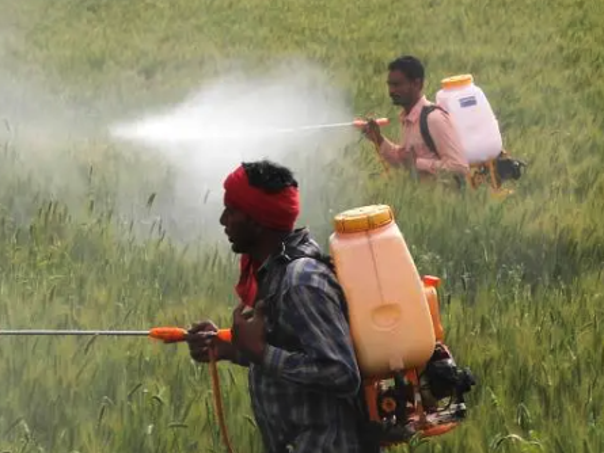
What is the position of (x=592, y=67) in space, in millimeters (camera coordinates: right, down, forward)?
(3067, -1684, 16635)

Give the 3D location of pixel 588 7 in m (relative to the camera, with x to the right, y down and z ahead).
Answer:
(4.43, -3.39, 24.35)

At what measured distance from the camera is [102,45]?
1805 centimetres

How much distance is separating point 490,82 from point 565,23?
7.03 metres

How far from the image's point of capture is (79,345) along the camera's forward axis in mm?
5413

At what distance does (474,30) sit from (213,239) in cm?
1290

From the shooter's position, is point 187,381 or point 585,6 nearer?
point 187,381

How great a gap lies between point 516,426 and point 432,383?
115 cm

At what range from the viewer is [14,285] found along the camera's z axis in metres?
6.53

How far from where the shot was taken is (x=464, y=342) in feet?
19.0

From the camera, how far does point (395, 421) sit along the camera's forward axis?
395 cm

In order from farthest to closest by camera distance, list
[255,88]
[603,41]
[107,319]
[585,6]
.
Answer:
1. [585,6]
2. [603,41]
3. [255,88]
4. [107,319]

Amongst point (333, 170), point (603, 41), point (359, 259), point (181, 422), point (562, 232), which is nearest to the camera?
point (359, 259)

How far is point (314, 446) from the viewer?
397cm

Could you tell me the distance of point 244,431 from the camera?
15.4 ft

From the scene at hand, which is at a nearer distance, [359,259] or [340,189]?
[359,259]

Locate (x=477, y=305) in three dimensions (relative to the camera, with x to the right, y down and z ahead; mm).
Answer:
(716, 325, 6449)

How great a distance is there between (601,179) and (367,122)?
212 centimetres

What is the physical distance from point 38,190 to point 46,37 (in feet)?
35.4

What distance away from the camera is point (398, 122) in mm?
12684

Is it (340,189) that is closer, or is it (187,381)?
(187,381)

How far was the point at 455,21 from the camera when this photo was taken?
71.9 feet

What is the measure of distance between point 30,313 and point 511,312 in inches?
74.6
